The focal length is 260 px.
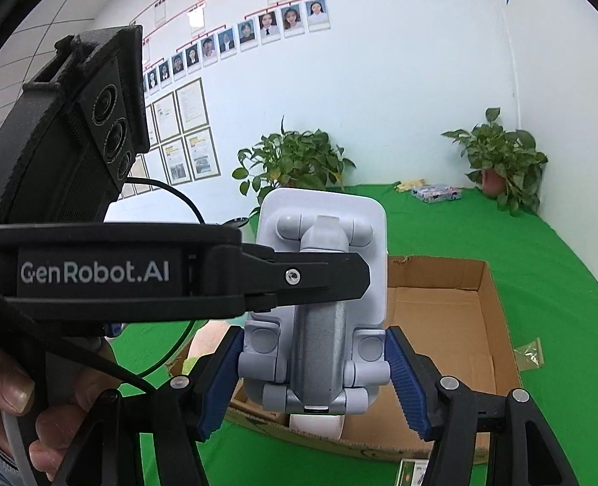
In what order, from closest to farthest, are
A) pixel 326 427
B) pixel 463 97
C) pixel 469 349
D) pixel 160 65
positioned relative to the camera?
pixel 326 427 → pixel 469 349 → pixel 463 97 → pixel 160 65

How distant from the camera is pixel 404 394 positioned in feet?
0.26

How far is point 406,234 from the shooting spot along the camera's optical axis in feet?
2.34

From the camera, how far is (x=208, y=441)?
0.27 m

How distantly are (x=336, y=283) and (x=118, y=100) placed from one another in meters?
0.12

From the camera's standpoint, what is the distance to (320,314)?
0.326ft

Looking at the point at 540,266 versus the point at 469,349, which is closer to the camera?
the point at 469,349

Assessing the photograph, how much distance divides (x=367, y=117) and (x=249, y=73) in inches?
26.71

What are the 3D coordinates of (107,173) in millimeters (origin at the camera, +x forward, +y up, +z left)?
(92, 33, 86)

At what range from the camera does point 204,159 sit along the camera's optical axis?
1538 mm

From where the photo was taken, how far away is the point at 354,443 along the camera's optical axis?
0.19 metres

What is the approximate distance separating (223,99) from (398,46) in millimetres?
973

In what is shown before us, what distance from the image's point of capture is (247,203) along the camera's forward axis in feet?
5.18

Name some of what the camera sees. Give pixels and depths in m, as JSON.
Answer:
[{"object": "stand", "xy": [320, 349], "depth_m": 0.096}]

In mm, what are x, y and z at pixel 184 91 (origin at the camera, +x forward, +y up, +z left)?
(1360, 976, 739)

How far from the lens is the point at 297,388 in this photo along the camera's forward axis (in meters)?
0.09

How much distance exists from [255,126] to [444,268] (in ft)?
4.03

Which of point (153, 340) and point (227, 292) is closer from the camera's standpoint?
point (227, 292)
